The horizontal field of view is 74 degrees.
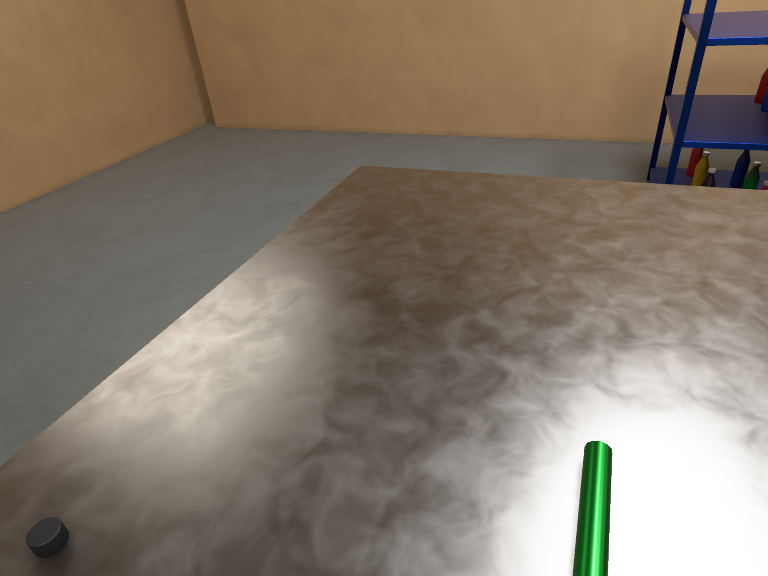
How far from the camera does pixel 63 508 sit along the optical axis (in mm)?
546

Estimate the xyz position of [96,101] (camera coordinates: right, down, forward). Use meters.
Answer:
(-2.511, -1.629, 4.423)

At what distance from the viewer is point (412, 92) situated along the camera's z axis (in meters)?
4.533

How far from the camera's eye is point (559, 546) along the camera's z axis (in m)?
0.470

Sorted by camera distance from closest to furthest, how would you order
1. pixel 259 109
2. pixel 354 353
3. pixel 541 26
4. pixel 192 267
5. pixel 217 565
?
pixel 217 565 → pixel 354 353 → pixel 192 267 → pixel 541 26 → pixel 259 109

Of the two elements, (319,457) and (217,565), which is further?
(319,457)

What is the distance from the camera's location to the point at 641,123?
3.984 meters

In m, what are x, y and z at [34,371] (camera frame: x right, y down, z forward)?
(-1.513, 0.361, 2.192)

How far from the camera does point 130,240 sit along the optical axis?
10.650 ft

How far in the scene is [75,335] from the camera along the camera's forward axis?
94.39 inches

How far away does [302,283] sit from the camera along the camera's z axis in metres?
0.900

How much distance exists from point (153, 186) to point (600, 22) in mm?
3653

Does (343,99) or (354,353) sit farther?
(343,99)

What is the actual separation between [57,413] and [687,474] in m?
2.156

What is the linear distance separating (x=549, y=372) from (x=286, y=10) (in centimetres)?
482.6

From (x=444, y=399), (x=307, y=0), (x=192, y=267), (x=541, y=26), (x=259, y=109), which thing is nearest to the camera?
(x=444, y=399)

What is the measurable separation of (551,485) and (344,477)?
0.218 m

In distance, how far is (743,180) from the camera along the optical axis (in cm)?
296.3

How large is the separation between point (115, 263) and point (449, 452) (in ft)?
9.696

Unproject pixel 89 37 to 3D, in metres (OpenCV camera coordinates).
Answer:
(-2.490, -2.118, 4.282)

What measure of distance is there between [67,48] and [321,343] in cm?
465.4

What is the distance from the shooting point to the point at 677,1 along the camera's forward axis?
11.504ft

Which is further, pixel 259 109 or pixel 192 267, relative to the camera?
pixel 259 109
